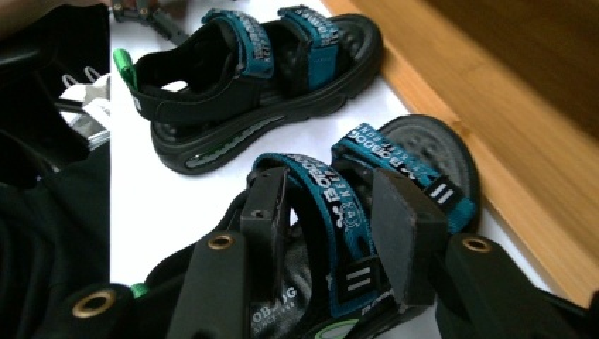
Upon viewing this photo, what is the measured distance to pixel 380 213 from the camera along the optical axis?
9.2 centimetres

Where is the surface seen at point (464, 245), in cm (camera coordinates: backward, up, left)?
(-6.6, -1.6, -3.6)

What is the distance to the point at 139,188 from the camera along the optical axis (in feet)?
0.83

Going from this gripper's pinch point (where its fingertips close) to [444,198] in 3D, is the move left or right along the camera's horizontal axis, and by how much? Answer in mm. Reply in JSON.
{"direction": "right", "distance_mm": 46}

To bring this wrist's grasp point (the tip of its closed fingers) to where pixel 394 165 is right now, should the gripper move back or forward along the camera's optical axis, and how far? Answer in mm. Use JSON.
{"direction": "forward", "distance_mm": 22}

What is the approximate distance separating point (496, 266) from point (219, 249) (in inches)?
2.20

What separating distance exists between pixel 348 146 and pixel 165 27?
0.25 meters

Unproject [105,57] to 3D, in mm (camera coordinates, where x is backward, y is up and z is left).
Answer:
(-1012, 377, 642)

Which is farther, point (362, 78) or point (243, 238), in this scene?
point (362, 78)

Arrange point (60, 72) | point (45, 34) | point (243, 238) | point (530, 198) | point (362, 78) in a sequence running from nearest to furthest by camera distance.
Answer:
point (243, 238)
point (530, 198)
point (362, 78)
point (45, 34)
point (60, 72)

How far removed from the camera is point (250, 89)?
19.5 centimetres

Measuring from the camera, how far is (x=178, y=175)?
9.84 inches

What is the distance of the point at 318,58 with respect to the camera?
20.4 centimetres

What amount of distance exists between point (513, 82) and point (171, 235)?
26.4cm

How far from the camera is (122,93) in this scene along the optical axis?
1.069 feet

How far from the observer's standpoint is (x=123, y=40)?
0.37 m

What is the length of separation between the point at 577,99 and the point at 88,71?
4.129ft

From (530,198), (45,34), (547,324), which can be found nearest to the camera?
(547,324)

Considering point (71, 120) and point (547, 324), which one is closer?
point (547, 324)

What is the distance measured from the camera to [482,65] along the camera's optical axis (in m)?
0.22

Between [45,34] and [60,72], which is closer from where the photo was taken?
[45,34]

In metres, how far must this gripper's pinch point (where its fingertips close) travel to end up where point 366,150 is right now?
0.05

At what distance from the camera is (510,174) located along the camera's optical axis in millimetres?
176

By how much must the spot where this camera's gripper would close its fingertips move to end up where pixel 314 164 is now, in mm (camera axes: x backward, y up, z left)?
(-3, 10, 3)

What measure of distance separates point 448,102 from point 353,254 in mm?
164

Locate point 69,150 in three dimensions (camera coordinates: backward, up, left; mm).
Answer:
(-495, 33, 372)

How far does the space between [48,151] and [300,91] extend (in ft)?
1.53
